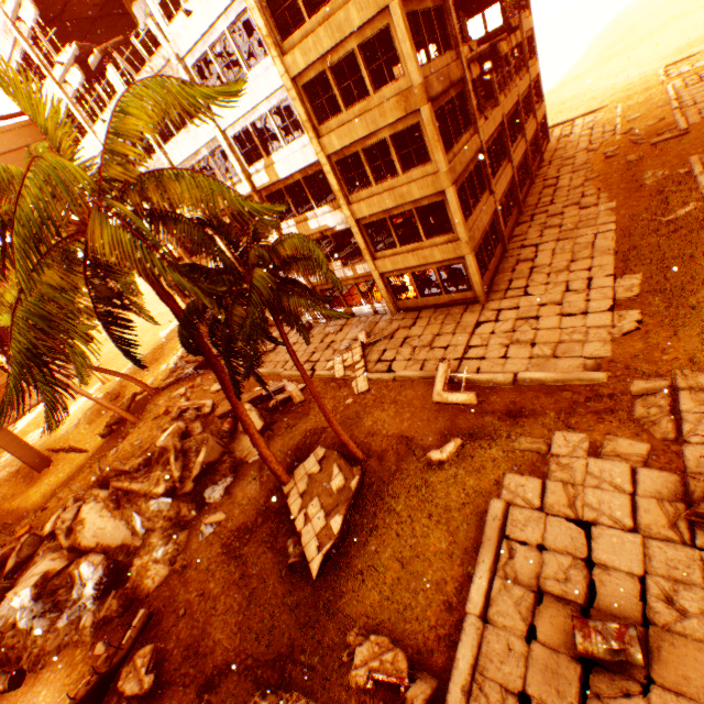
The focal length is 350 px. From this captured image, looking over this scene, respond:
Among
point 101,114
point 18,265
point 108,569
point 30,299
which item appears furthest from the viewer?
point 101,114

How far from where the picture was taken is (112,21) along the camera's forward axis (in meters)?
23.2

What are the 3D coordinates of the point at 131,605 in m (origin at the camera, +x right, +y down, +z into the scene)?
(-7.49, 8.62, 11.96)

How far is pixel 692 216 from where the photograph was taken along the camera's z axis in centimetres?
1488

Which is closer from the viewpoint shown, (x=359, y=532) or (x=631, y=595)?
(x=631, y=595)

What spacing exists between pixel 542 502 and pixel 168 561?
1249cm

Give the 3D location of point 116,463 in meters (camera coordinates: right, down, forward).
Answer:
(-12.31, 5.82, 18.36)

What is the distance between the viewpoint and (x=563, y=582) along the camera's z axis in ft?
22.5

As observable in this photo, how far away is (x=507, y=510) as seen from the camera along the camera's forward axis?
851 cm

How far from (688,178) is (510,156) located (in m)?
8.50

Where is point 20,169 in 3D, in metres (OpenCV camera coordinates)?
(-5.56, -3.05, 5.90)

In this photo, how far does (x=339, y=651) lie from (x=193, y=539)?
7215mm

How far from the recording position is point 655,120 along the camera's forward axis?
24.6 m

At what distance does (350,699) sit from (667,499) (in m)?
7.81

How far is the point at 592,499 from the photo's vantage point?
7.84 meters

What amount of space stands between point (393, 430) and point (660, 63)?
5678 centimetres

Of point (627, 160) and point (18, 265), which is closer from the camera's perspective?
point (18, 265)

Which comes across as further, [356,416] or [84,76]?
[84,76]

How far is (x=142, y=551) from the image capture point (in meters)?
13.2

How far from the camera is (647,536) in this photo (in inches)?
275

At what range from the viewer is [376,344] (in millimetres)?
18328

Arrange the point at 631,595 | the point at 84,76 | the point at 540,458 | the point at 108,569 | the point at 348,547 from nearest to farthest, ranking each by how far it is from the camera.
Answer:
the point at 631,595 → the point at 540,458 → the point at 348,547 → the point at 108,569 → the point at 84,76

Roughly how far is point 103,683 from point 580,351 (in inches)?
684
